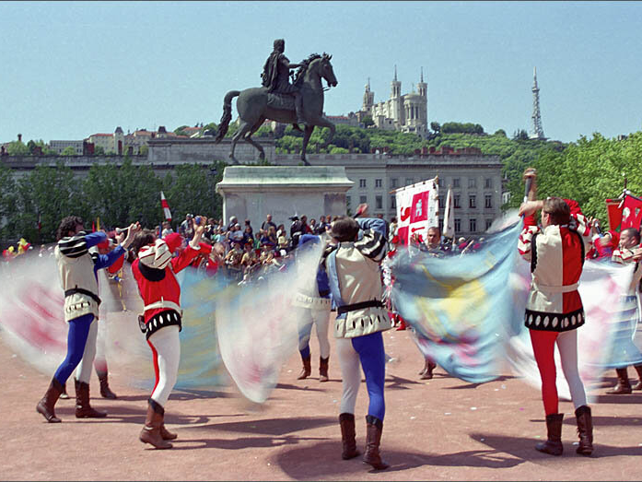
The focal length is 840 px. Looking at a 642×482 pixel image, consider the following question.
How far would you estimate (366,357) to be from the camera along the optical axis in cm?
710

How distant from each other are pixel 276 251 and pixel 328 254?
1296 centimetres

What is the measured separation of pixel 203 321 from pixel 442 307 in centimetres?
283

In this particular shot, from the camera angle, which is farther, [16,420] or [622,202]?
[622,202]

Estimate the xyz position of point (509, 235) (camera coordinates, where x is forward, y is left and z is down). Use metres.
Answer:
(9.41, -2.11, -0.06)

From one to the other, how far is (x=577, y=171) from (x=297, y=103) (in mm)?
43852

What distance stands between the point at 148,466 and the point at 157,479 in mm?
402

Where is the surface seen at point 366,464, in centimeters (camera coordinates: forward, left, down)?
(706, -38, 188)

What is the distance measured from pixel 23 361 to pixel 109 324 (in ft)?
3.86

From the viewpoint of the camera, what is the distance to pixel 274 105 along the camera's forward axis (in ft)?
78.7

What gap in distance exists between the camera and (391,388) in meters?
10.8

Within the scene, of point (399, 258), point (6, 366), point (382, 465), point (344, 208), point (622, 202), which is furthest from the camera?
point (344, 208)

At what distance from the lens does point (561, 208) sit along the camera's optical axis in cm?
751

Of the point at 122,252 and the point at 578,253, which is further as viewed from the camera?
the point at 122,252

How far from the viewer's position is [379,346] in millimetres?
7109

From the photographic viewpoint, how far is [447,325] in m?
9.80

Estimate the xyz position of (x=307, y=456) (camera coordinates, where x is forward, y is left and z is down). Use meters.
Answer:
(7.37, 0.12, 1.89)

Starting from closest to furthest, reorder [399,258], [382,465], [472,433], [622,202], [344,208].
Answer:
[382,465]
[472,433]
[399,258]
[622,202]
[344,208]

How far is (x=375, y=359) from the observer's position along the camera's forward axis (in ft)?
23.2

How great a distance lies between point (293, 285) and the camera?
9.44 meters

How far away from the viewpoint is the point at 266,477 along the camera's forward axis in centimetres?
671

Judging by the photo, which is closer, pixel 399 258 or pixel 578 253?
pixel 578 253

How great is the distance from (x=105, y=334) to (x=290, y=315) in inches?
106
